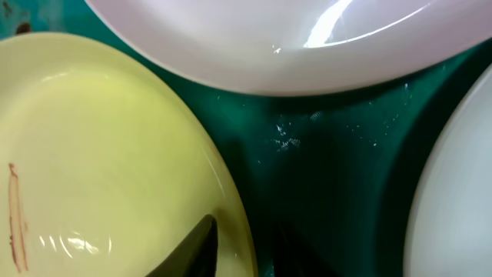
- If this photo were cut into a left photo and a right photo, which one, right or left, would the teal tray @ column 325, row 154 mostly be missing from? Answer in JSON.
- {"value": "left"}
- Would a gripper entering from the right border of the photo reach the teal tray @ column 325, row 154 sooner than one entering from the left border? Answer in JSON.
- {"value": "yes"}
